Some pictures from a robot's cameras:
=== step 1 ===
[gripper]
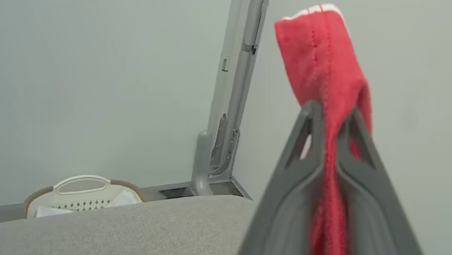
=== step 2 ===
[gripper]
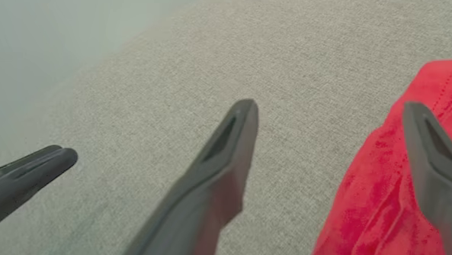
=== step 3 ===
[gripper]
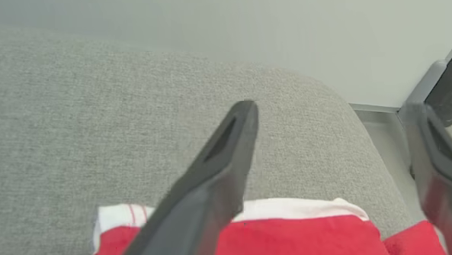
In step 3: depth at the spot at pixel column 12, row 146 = 24cm.
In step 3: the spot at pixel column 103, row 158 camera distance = 25cm.
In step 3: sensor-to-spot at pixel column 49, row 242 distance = 21cm.
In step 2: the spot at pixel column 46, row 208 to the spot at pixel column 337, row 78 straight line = 24cm.
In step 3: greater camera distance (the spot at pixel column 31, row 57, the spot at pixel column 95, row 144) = The spot at pixel column 31, row 57.
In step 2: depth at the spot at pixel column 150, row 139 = 32cm.
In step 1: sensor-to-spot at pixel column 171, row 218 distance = 58cm.
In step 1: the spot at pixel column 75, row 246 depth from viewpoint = 51cm.
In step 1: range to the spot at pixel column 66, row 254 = 50cm.
